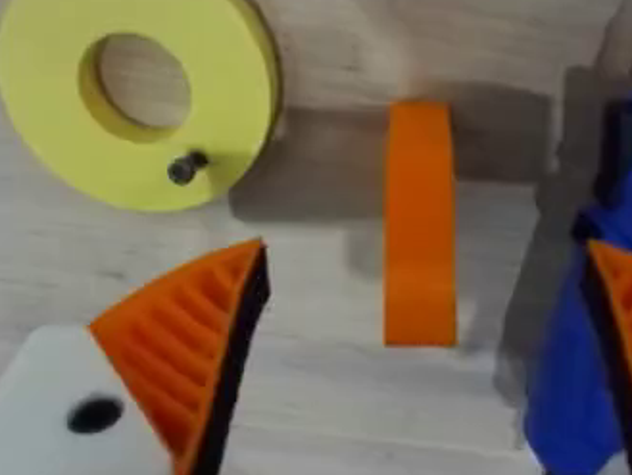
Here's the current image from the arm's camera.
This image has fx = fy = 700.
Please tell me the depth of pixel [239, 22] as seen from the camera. around 22.1 cm
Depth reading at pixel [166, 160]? around 24.8 cm
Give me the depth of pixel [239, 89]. around 23.2 cm
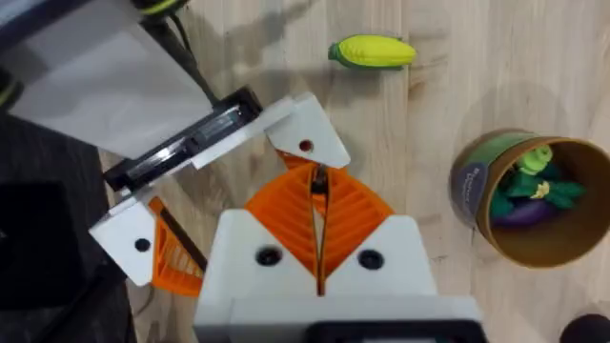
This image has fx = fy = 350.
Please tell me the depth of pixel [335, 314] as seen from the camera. around 10.6 cm
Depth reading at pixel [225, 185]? around 41.3 cm
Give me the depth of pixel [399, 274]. around 12.5 cm
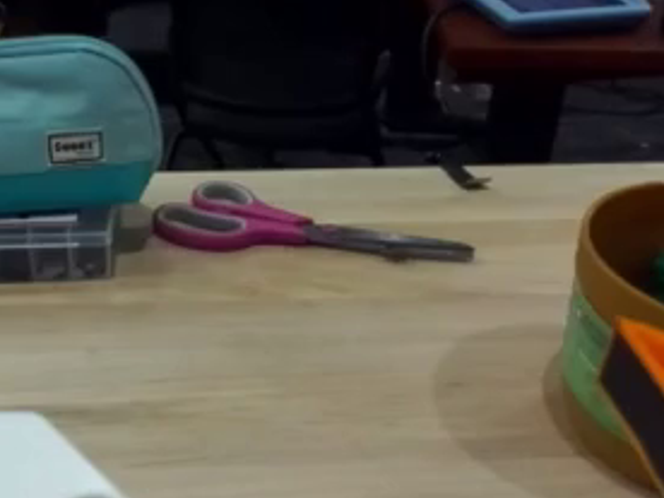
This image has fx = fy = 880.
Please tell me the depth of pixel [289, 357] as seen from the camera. around 47.5 cm
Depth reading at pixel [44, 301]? around 50.7 cm
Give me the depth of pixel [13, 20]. around 295.6 cm
